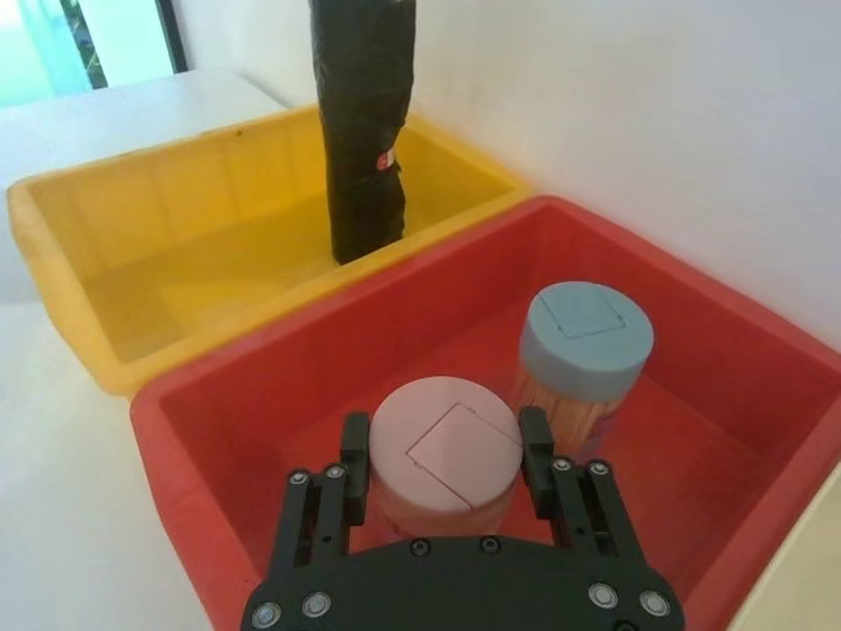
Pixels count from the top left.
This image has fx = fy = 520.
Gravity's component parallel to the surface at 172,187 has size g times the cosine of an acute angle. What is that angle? 2 deg
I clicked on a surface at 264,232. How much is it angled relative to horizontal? 2 deg
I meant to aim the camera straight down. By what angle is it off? 45 deg
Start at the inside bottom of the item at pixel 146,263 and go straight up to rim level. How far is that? 69 millimetres
